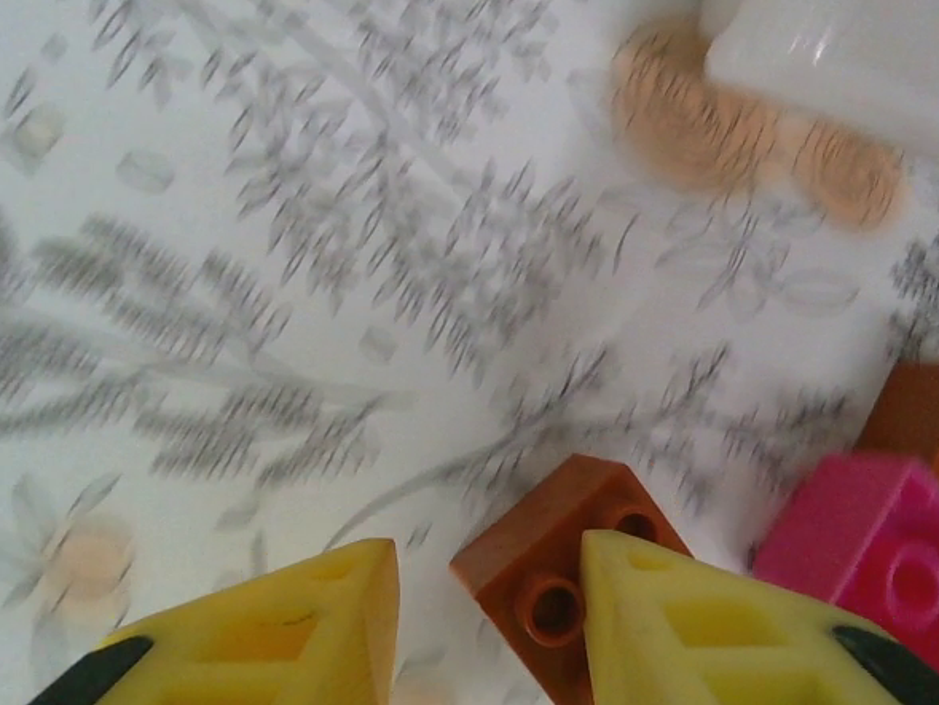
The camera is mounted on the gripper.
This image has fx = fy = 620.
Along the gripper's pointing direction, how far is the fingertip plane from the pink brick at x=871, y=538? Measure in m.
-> 0.009m
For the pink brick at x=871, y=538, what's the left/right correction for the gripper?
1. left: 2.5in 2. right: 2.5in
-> 2
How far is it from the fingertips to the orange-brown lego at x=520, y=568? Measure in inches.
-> 0.2in
